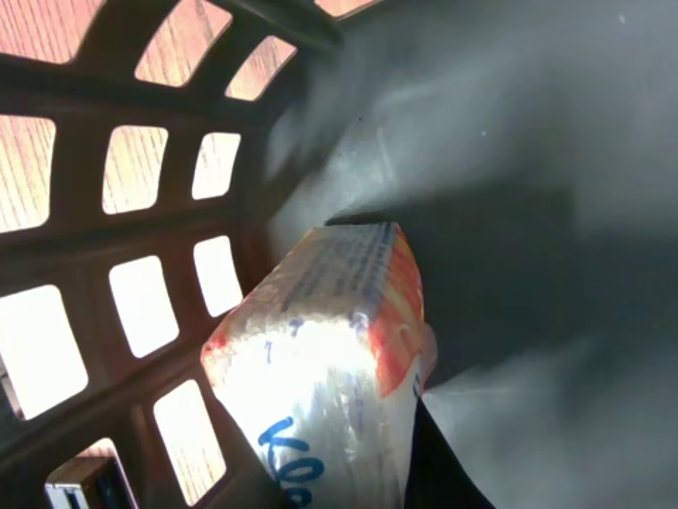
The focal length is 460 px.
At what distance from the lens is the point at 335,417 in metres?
0.063

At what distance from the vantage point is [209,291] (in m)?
0.117

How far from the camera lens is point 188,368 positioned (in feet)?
0.348

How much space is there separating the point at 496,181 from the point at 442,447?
6.8 cm

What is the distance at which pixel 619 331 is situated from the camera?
0.110 meters

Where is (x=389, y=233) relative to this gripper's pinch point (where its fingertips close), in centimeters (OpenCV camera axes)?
(1.1, -3.9, 1.8)

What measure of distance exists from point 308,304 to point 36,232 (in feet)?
0.161

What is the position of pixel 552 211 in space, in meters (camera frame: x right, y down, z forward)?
(0.052, -0.010, 0.109)

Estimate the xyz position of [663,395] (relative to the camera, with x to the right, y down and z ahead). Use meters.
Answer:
(0.080, 0.035, 0.110)

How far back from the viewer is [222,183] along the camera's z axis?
11.5 cm

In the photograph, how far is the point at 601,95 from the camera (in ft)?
0.327

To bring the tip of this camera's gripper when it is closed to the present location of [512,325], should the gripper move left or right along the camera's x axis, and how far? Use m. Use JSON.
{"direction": "right", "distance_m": 0.044}

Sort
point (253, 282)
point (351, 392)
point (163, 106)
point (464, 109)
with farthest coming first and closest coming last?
point (253, 282) > point (464, 109) > point (163, 106) > point (351, 392)

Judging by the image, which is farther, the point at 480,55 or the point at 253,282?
the point at 253,282

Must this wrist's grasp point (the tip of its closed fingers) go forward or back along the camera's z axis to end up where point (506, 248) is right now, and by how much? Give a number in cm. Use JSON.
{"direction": "forward", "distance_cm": 2.0}

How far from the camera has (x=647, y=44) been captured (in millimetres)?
94

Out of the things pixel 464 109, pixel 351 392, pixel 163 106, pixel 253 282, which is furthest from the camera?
pixel 253 282

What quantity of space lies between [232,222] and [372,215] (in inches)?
1.48

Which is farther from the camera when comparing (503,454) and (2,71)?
(503,454)

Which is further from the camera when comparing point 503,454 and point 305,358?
point 503,454

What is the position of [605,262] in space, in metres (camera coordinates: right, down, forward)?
(0.064, 0.002, 0.108)

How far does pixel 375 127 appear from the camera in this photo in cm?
11.9

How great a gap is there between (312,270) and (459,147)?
5.4 cm

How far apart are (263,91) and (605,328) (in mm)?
101

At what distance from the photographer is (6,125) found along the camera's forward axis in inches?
2.62

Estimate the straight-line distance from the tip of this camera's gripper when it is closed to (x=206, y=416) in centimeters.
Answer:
3.5
